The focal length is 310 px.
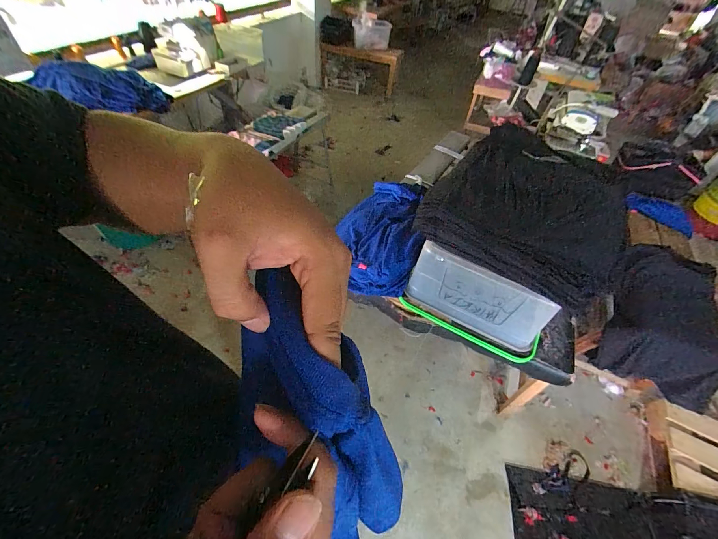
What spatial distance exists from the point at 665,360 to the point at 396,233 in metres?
1.05

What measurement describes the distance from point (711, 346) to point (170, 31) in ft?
8.49

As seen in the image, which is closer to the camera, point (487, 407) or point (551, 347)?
point (551, 347)

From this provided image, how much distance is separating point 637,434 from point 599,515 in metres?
0.40

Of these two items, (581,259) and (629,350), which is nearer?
(581,259)

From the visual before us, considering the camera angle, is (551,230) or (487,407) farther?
(487,407)

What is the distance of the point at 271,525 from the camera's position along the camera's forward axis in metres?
0.12

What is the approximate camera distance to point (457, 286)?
39.95 inches

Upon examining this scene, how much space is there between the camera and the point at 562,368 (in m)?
1.02

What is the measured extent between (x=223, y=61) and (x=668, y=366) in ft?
8.16

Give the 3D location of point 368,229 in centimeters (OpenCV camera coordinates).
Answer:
(4.3, -16.4, 127.4)

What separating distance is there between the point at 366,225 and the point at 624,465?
141.9 cm

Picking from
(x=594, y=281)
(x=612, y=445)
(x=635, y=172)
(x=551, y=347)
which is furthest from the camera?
(x=635, y=172)

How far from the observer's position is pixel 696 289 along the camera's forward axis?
3.653 ft

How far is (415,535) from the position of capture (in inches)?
42.48

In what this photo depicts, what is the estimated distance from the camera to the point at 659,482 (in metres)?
1.18

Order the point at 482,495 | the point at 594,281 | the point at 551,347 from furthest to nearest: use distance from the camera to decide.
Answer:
the point at 482,495, the point at 551,347, the point at 594,281

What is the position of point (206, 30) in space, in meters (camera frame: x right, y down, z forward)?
(-0.844, -1.322, 1.731)

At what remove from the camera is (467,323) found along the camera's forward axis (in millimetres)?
1076

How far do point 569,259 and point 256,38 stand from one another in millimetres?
2008

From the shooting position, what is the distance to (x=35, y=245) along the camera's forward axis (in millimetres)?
287

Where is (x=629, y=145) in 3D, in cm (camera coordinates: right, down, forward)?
(151.8, -69.3, 174.1)

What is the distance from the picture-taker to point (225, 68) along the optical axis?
1.74 meters
